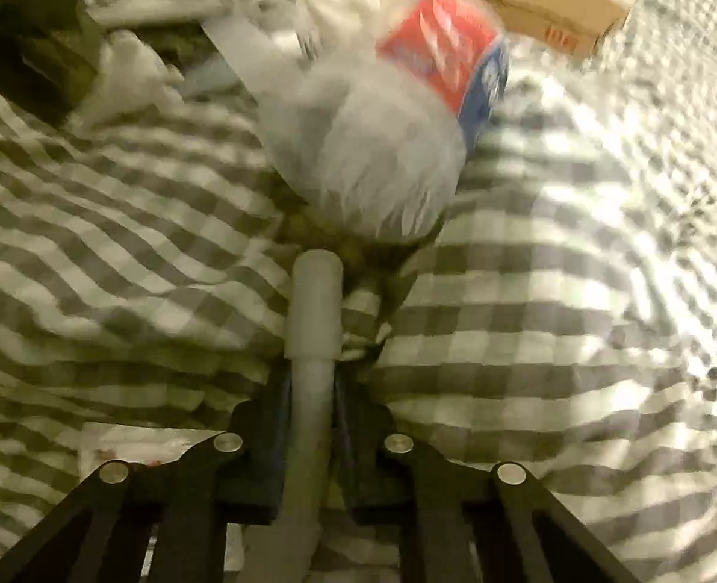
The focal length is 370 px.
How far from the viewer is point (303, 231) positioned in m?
0.143

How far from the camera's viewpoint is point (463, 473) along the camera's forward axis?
0.241 ft

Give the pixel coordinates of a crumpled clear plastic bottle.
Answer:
(390, 137)

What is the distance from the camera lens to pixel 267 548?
0.086m

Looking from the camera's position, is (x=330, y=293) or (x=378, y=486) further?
(x=330, y=293)

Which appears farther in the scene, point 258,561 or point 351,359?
point 351,359

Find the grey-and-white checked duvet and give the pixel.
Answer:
(71, 233)

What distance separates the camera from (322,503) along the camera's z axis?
9.9 cm

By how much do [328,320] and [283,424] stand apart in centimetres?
3.8

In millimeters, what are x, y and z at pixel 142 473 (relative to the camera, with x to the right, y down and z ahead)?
(-45, 40, 64)

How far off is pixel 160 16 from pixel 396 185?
0.172 meters

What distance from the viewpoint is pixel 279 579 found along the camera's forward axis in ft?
0.272

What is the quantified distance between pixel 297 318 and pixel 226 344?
26 millimetres

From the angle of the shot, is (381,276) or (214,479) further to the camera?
(381,276)

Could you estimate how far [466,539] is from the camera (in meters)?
0.054

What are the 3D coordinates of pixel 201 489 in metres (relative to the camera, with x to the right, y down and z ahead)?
(-0.029, 0.040, 0.061)

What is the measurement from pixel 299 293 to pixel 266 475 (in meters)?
0.061

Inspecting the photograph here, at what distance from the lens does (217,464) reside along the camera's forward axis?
0.069 m

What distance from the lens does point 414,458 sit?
0.249ft

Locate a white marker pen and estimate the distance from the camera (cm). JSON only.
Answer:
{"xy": [312, 347], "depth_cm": 11.2}
